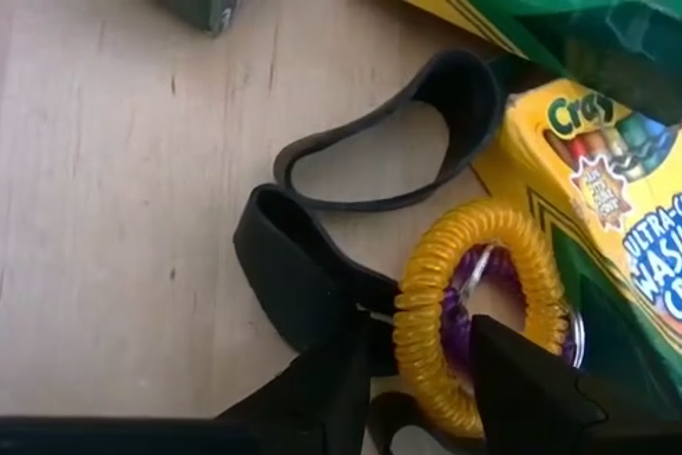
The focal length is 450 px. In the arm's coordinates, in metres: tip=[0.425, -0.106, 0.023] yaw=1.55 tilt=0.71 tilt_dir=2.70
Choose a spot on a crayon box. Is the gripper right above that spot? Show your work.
Crayon box: pixel (660, 263)
Where the gripper would land: (415, 330)
Offset right in the image ~ 0.064 m
Offset up in the image ~ 0.018 m
Image right, in the arm's axes = (cos(yaw), sin(yaw)) = (cos(1.55), sin(1.55)) = (0.021, 1.000)
Image up, in the arm's axes = (-sin(yaw), cos(yaw)) = (-1.000, 0.021)
Move = offset right * image right + offset up * image up = 0.064 * (0.021, 1.000) + 0.018 * (-1.000, 0.021) = (-0.017, 0.064) m
Goal = tip + move = (0.425, -0.106) + (-0.017, 0.064) = (0.408, -0.042) m
Distance to move = sqrt((-0.017)**2 + 0.064**2) = 0.066 m
Lined up (within 0.02 m)? 0.066 >= 0.02, so no
